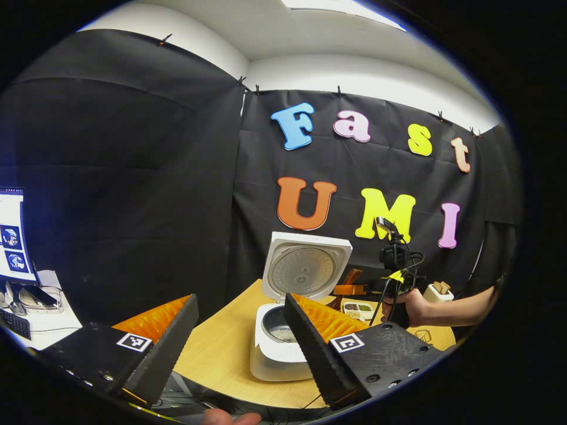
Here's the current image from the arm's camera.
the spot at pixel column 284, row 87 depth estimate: 96 centimeters
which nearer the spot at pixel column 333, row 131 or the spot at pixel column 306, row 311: the spot at pixel column 306, row 311
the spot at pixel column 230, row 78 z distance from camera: 81 centimeters
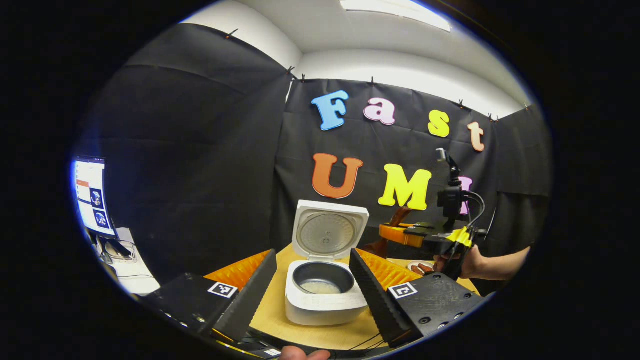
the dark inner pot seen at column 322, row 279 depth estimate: 47 centimeters
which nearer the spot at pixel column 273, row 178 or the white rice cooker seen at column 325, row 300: the white rice cooker seen at column 325, row 300
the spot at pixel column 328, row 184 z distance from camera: 97 centimeters
